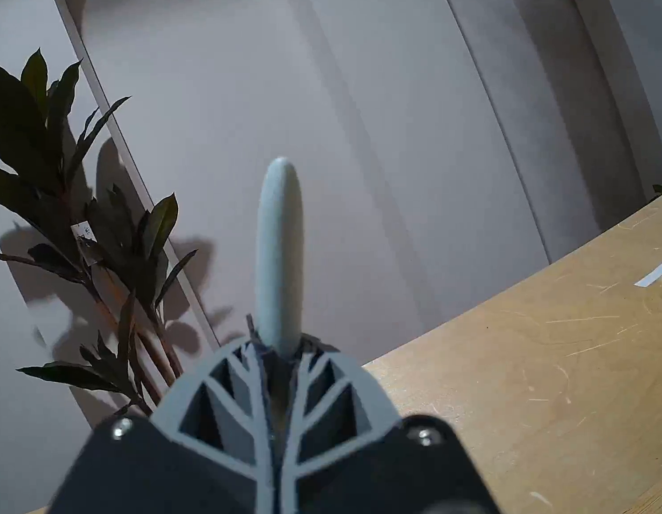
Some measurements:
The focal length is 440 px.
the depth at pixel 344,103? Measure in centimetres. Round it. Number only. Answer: 155
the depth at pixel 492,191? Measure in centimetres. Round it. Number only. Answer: 164
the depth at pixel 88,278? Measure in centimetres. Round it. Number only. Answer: 122
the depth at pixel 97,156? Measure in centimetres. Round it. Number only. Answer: 129
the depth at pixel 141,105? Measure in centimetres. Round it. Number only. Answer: 149
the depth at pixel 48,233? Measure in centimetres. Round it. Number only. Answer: 109
